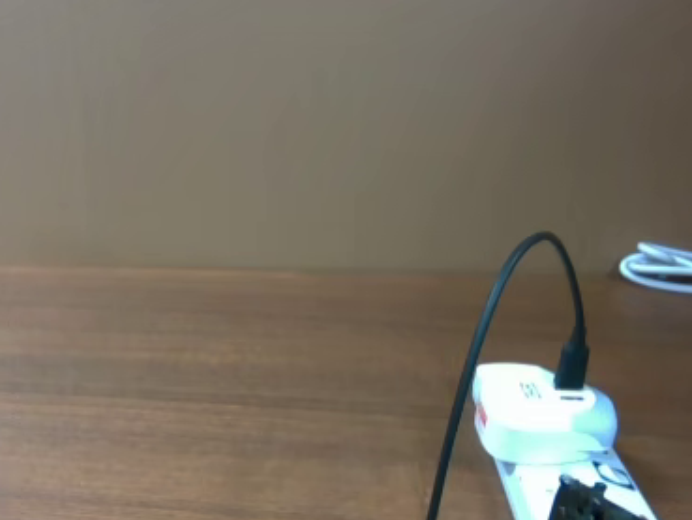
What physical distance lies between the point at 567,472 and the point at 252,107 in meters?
0.407

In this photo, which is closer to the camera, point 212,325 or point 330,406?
point 330,406

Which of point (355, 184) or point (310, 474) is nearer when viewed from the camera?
point (310, 474)

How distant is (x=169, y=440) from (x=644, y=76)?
515 millimetres

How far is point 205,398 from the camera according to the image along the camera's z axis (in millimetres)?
426

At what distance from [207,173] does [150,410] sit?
10.69 inches

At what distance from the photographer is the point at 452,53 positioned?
57.3cm

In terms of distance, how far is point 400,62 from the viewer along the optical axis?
57.3 centimetres

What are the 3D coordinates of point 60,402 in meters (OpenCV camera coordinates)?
(-0.205, 0.103, 0.409)

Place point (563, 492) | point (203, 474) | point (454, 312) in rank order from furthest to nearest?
point (454, 312) > point (203, 474) > point (563, 492)

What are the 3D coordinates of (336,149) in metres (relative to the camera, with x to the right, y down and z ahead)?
(-0.011, -0.106, 0.600)

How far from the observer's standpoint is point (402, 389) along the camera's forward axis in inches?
17.88

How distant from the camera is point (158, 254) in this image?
2.070ft

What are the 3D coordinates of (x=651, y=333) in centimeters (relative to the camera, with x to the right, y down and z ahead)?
(25.5, 6.3, 55.4)

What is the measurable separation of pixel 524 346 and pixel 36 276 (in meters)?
0.478

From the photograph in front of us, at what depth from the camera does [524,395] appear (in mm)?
359

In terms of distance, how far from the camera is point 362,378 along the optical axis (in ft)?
1.522

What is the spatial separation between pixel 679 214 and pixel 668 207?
0.015 metres

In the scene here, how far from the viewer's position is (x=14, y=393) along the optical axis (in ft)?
1.359

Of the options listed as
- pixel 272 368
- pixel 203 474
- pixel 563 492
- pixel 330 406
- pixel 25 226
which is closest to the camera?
pixel 563 492

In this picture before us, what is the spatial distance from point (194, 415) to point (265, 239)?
0.260 meters

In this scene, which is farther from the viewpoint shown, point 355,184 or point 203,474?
point 355,184

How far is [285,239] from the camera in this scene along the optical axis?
24.93 inches
